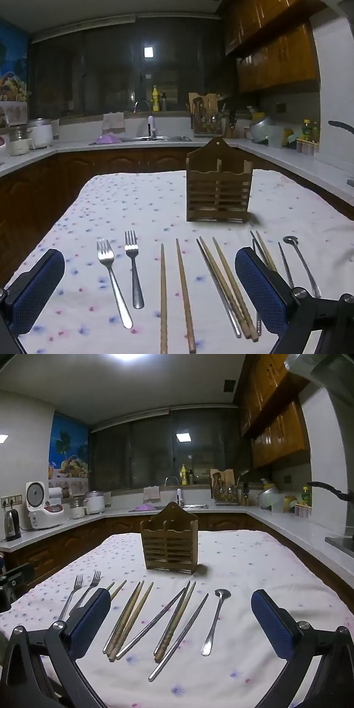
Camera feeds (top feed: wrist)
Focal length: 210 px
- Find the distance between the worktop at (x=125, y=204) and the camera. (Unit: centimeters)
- The camera is 54.0 cm from the worktop at (x=125, y=204).
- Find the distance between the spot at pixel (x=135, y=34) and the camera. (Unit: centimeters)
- The camera is 188.0 cm from the spot at pixel (x=135, y=34).
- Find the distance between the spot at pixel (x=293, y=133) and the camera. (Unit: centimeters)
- The camera is 149.8 cm from the spot at pixel (x=293, y=133).
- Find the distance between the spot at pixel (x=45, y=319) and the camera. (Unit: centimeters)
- The camera is 17.4 cm from the spot at pixel (x=45, y=319).
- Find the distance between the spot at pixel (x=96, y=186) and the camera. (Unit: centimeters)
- The camera is 68.2 cm from the spot at pixel (x=96, y=186).
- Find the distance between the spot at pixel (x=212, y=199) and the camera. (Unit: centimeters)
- The camera is 44.7 cm from the spot at pixel (x=212, y=199).
